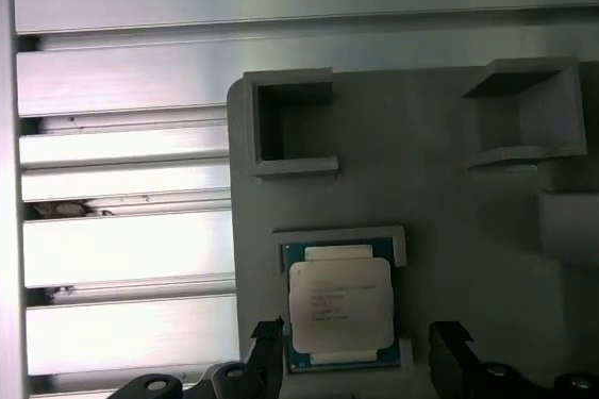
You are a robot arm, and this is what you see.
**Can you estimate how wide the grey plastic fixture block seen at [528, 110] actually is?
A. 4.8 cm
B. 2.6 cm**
A

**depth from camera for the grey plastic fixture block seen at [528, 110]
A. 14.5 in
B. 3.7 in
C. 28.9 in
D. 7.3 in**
D

